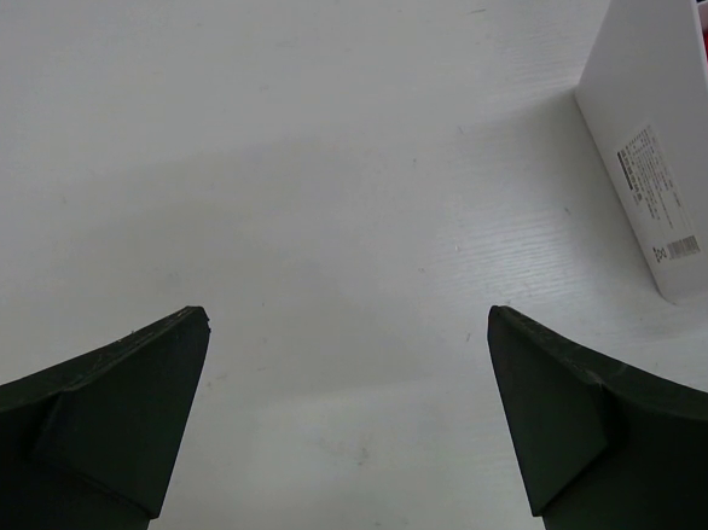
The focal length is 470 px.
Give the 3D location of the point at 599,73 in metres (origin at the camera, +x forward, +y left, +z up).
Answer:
(0.244, -0.129, 0.101)

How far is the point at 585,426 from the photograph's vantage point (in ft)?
0.278

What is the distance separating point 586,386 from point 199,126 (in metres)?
0.299

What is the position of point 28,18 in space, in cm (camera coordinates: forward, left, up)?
(36.7, 25.2, 19.1)

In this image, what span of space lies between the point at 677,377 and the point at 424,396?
130 mm

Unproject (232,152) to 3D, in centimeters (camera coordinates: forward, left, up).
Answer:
(30.9, 7.9, 7.3)

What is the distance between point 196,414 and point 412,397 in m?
0.124

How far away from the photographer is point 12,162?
335 mm

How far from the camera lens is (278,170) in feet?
0.987

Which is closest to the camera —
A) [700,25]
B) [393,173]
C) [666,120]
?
[700,25]

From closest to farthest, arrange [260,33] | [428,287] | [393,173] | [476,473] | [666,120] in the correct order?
[666,120]
[476,473]
[428,287]
[393,173]
[260,33]

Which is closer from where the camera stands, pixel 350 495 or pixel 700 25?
pixel 700 25

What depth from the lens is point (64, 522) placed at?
0.081 metres

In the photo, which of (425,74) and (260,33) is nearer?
(425,74)

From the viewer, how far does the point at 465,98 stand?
294 mm

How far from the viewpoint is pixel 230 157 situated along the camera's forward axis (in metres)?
0.309

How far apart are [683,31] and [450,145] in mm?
132

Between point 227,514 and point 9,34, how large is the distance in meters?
0.386

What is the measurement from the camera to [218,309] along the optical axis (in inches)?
11.19

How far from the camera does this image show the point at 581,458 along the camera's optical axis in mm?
86

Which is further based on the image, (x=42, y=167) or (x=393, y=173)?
(x=42, y=167)

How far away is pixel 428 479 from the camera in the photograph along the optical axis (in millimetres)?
244

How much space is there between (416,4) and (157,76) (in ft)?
0.612
